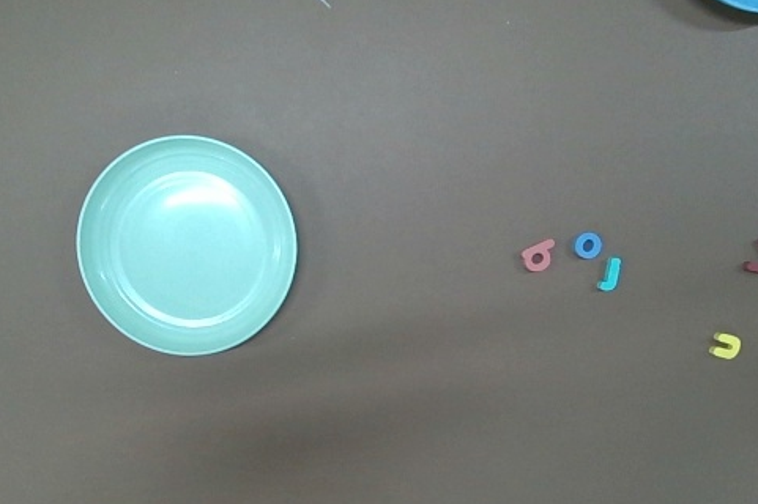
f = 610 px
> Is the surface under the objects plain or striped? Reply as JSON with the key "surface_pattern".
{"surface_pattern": "plain"}
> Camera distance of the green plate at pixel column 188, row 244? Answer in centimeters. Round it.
57 cm.
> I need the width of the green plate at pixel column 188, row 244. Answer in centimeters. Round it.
20 cm.
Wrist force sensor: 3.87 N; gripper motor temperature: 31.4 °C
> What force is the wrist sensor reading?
3.87 N
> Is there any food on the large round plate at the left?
No, it's empty
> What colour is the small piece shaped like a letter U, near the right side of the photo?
Yellow
